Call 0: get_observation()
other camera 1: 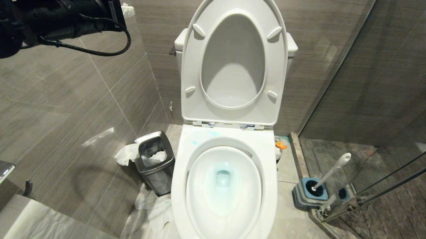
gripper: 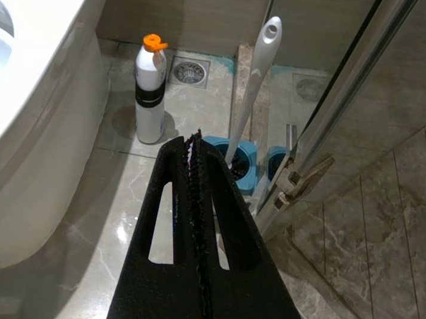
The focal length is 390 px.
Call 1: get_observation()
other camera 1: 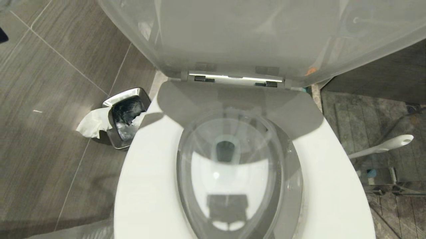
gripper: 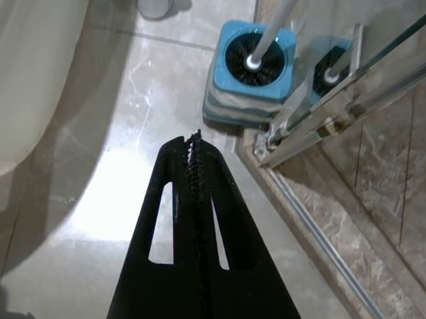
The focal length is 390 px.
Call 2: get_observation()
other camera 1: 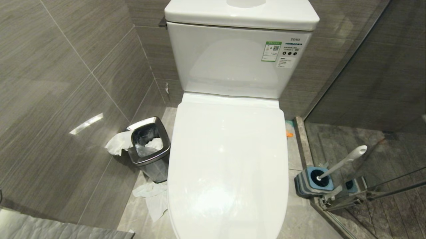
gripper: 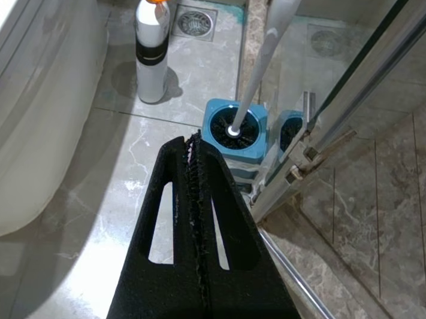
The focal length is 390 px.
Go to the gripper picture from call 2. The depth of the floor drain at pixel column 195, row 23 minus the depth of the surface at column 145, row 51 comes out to 10.1 inches.
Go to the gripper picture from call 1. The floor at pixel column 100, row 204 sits 23.1 inches from the camera.
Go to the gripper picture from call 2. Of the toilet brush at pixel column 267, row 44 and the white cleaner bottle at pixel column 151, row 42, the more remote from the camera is the white cleaner bottle.
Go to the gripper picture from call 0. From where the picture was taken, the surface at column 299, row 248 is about 29.1 inches away.
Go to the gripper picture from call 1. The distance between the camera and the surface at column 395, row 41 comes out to 11.9 inches.
